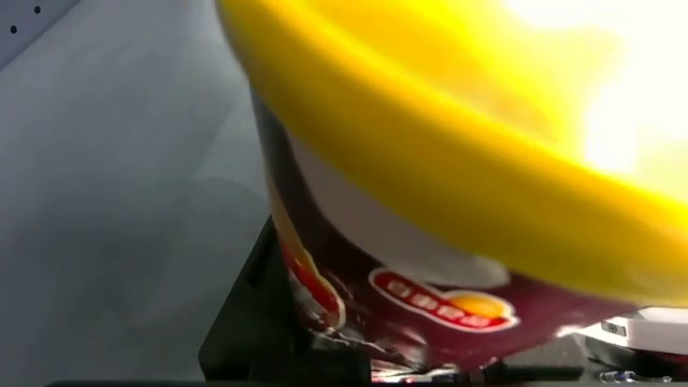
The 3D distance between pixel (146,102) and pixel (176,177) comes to 64 millimetres.
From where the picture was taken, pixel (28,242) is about 193 millimetres away.
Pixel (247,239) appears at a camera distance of 215 millimetres.
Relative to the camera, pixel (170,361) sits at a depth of 180 millimetres.
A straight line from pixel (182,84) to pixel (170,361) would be 185 millimetres long.
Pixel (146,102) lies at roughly 243 millimetres from the camera.
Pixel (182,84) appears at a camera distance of 256 millimetres.
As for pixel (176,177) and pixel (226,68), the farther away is pixel (226,68).
